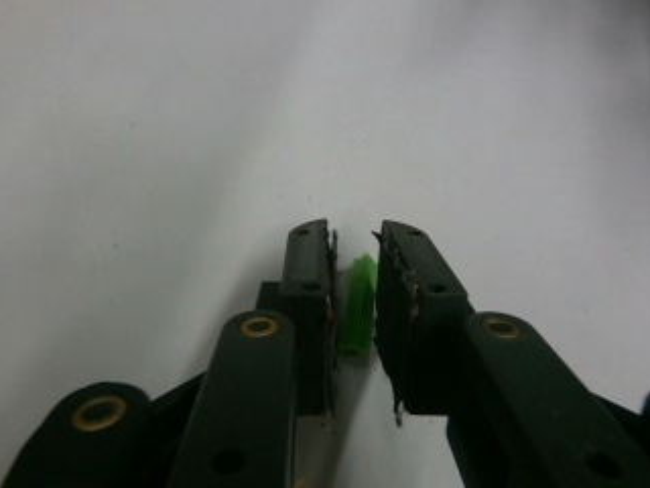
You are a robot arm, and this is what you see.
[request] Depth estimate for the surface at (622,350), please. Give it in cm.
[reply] 12.2 centimeters
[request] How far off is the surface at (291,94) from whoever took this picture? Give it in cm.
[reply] 14.0 centimeters
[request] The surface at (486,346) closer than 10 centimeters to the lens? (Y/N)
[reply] Y
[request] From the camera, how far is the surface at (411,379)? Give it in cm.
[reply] 7.5 centimeters
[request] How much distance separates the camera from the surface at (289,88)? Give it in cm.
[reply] 14.1 centimeters
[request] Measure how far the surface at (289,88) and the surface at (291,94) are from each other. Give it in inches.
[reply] 0.1 inches
